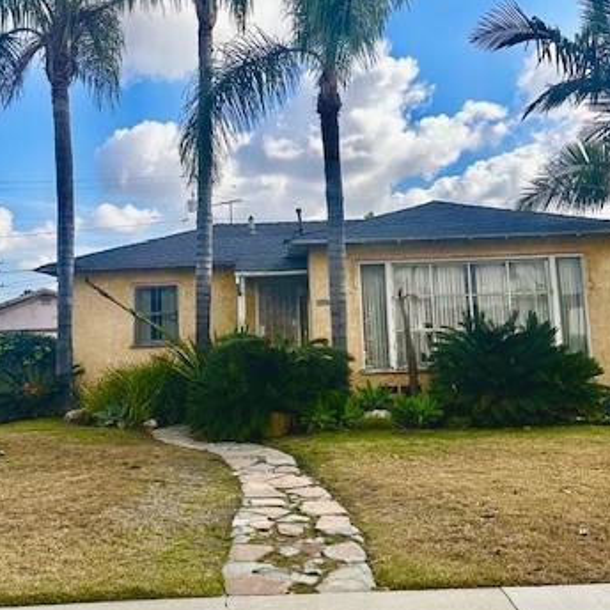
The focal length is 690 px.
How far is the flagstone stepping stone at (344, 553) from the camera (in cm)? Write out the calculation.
Opposite edges: (324, 554), (365, 550)
Physical span ≈ 28.8 cm
Span in the image = √((365 - 324)² + (554 - 550)²) = 41 px
Distance = focal length × physical span / span in the image = 690 × 28.8 / 41 = 484.7 cm
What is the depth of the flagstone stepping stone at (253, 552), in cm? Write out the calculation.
Opposite edges: (229, 552), (272, 551)
Physical span ≈ 30.5 cm
Span in the image = √((272 - 229)² + (552 - 551)²) = 43 px
Distance = focal length × physical span / span in the image = 690 × 30.5 / 43 = 489.4 cm
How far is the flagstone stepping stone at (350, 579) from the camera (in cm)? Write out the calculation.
Opposite edges: (317, 587), (375, 584)
Physical span ≈ 35.9 cm
Span in the image = √((375 - 317)² + (587 - 584)²) = 58 px
Distance = focal length × physical span / span in the image = 690 × 35.9 / 58 = 427.1 cm
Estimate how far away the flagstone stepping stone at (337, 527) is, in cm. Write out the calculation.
Opposite edges: (315, 526), (358, 530)
Physical span ≈ 35.1 cm
Span in the image = √((358 - 315)² + (530 - 526)²) = 43 px
Distance = focal length × physical span / span in the image = 690 × 35.1 / 43 = 563.2 cm
